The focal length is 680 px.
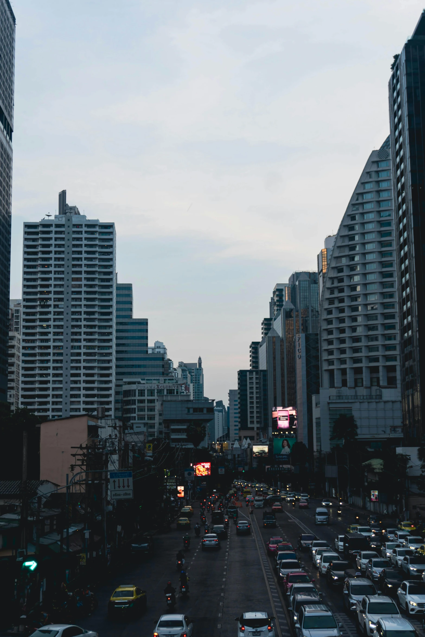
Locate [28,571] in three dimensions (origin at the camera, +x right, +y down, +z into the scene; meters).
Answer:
(-9.29, 12.82, 34.47)

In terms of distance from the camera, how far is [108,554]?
5159 cm

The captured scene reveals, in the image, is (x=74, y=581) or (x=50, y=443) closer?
(x=74, y=581)

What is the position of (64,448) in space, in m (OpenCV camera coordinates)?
(-15.31, 13.50, 70.56)

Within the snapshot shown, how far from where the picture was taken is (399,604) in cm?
3228

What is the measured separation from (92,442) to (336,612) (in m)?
39.8

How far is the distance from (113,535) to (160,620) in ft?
133

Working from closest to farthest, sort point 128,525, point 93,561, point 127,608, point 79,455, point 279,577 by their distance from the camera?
point 127,608, point 279,577, point 93,561, point 79,455, point 128,525

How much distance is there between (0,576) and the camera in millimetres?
35812

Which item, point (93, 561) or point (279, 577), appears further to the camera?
point (93, 561)

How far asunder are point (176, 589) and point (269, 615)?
415 inches

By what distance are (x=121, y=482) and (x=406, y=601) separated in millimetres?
25522

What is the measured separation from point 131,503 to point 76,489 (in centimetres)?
680

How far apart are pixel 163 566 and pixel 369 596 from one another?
2644 cm

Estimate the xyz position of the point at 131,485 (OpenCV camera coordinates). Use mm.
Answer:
(-5924, 12255, 49938)

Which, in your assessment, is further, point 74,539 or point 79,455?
point 79,455

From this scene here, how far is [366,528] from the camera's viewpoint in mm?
60625

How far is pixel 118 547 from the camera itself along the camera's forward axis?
6234cm

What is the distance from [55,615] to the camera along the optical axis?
3309 cm

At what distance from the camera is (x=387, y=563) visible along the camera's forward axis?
39625mm

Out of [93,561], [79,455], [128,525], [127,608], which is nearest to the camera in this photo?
[127,608]

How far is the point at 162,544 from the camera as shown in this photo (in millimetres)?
67375

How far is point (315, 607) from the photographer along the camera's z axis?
26422 mm
